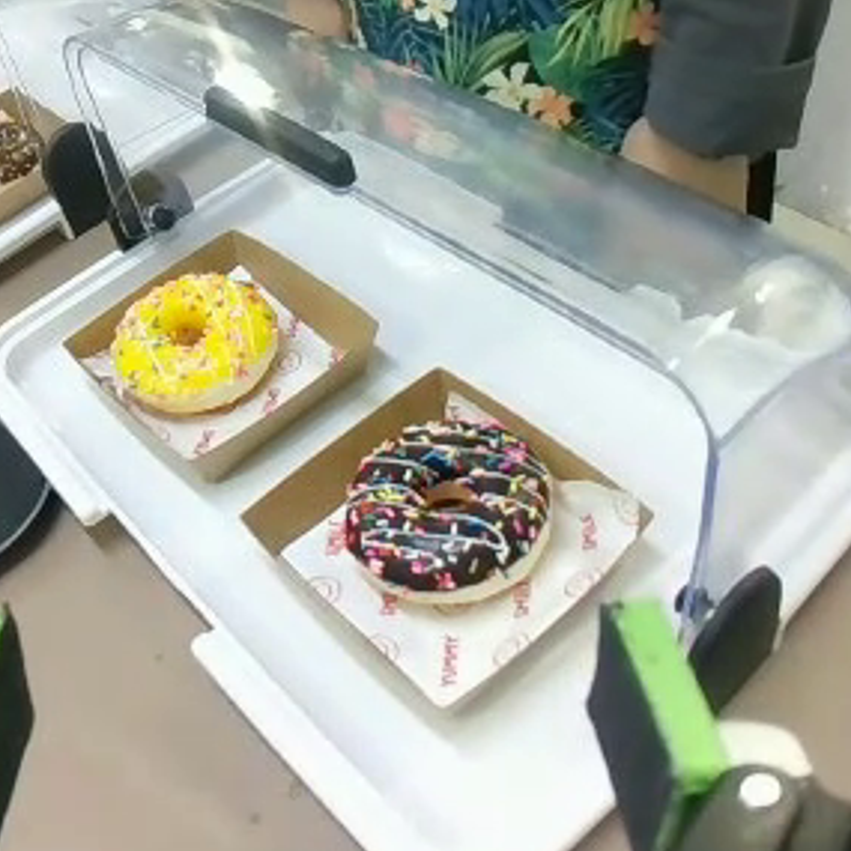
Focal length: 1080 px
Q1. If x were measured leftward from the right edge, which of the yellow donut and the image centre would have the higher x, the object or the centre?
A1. the object

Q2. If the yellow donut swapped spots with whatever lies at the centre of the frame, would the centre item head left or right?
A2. left

